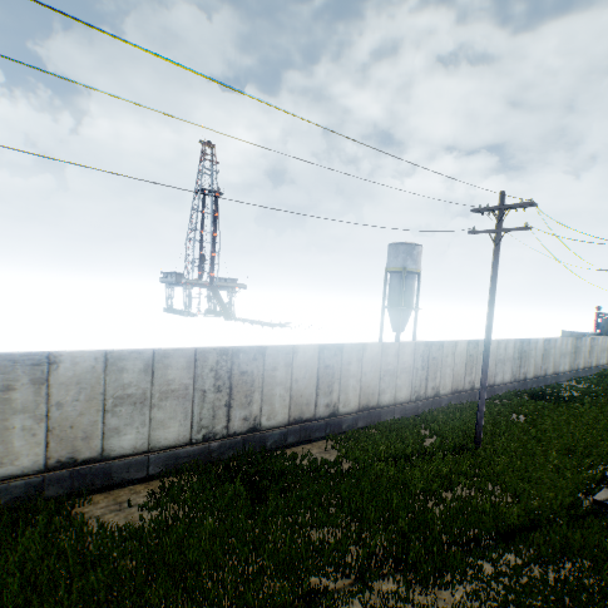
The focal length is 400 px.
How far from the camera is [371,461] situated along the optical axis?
12872 millimetres

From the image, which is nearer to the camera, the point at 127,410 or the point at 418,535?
the point at 418,535

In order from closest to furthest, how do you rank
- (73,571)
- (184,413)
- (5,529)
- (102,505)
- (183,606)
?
1. (183,606)
2. (73,571)
3. (5,529)
4. (102,505)
5. (184,413)

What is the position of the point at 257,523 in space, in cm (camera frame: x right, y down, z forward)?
(-108, 521, 929)

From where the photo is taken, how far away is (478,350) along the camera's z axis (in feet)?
74.9

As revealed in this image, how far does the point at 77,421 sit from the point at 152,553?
14.0 ft

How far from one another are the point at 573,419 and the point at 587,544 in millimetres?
12322

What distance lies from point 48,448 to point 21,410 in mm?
1141

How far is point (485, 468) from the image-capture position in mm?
12941

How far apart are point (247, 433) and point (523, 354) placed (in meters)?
21.7

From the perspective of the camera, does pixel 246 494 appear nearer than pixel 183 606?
No

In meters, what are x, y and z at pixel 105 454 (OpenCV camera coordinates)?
(-5.23, 4.05, 10.71)

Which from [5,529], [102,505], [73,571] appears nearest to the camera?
[73,571]

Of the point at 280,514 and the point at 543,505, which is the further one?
the point at 543,505

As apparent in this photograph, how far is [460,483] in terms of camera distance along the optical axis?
12.1 m

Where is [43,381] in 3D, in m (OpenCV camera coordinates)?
(-6.20, 1.91, 9.78)

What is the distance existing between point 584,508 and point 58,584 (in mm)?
12767

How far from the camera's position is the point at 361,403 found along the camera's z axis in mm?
16837

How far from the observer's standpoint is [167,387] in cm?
1164

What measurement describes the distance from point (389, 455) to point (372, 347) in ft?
16.0

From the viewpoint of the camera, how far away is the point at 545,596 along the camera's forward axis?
740cm

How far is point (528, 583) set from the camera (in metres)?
7.73

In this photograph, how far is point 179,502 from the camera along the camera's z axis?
9.84 metres
